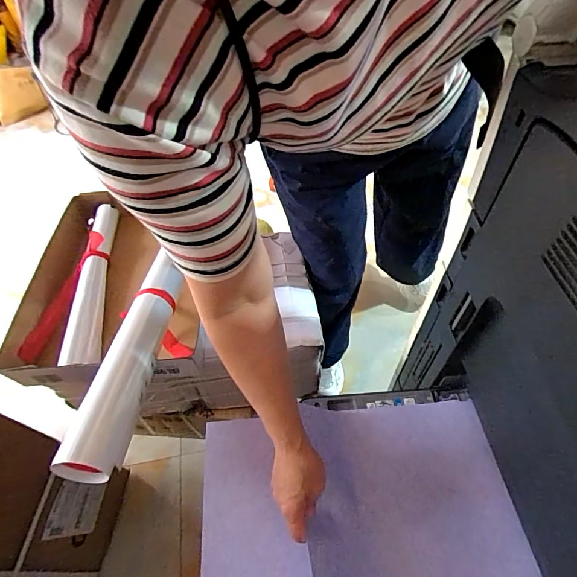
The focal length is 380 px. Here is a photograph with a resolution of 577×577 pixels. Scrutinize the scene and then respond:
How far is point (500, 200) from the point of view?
0.42 m

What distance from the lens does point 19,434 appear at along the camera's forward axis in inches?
25.10

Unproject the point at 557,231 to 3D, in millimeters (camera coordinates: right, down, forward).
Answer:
(237, -50, 334)

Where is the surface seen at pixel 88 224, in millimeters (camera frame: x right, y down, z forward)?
(-485, -156, 923)

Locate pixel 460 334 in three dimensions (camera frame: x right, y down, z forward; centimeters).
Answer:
(24.6, 6.6, 54.3)

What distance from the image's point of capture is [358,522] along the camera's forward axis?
1.734 ft

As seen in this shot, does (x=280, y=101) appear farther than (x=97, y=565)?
No

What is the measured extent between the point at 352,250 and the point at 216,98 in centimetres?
55.3

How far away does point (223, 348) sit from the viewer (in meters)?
0.40

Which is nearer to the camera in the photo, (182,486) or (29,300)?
(29,300)

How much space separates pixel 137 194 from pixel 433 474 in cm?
57.7

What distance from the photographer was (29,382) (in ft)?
2.15

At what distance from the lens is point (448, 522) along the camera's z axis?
0.54 meters

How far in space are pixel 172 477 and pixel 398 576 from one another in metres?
0.70

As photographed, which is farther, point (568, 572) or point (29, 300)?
point (29, 300)

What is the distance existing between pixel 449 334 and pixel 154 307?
477 millimetres

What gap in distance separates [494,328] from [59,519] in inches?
34.18

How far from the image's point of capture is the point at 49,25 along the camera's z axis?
6.65 inches

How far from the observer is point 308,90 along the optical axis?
0.728ft

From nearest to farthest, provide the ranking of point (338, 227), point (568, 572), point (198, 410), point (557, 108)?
1. point (557, 108)
2. point (568, 572)
3. point (338, 227)
4. point (198, 410)

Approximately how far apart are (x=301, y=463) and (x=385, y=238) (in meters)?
0.73

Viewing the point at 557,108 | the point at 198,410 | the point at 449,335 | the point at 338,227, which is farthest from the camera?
the point at 198,410

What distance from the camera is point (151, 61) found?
0.17m
